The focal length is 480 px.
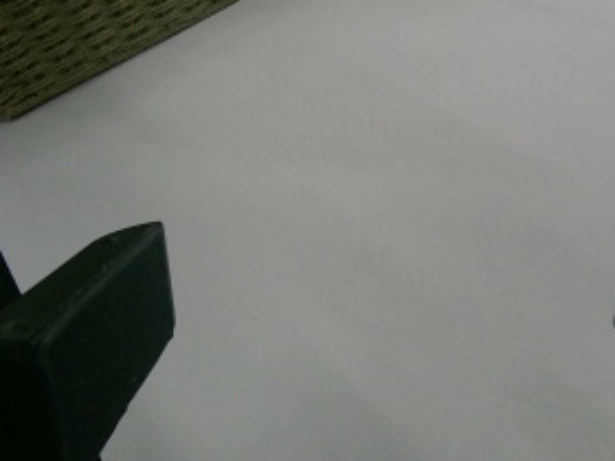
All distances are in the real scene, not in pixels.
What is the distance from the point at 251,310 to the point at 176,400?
0.175 ft

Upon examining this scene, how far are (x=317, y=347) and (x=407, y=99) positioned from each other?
175 millimetres

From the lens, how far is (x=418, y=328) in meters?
0.22

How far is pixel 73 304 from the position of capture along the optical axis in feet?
0.22

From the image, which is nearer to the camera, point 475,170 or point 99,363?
point 99,363

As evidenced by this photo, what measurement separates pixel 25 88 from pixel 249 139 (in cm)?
18.0

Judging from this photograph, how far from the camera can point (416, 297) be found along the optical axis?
0.763 ft

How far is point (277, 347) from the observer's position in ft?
0.77

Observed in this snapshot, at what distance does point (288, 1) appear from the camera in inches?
15.77

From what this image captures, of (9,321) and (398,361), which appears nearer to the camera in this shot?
(9,321)

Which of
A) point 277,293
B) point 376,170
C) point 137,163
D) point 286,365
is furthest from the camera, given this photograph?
point 137,163

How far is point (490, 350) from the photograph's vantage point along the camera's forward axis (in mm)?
211

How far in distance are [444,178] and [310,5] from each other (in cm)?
21.5

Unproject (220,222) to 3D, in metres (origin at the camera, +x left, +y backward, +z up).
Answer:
(0.049, -0.283, 0.005)

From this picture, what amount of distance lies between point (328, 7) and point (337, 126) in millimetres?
139

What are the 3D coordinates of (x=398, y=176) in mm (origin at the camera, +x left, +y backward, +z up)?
(-54, -276, 32)

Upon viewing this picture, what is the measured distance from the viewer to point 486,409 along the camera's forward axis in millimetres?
198

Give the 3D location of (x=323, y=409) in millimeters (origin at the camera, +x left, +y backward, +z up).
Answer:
(-8, -213, -79)

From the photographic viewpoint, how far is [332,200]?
27.5 cm

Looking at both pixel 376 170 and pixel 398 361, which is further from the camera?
pixel 376 170

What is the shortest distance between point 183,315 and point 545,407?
0.581ft

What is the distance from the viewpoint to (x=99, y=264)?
0.255 ft

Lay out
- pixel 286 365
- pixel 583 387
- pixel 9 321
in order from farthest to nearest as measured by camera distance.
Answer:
pixel 286 365 → pixel 583 387 → pixel 9 321
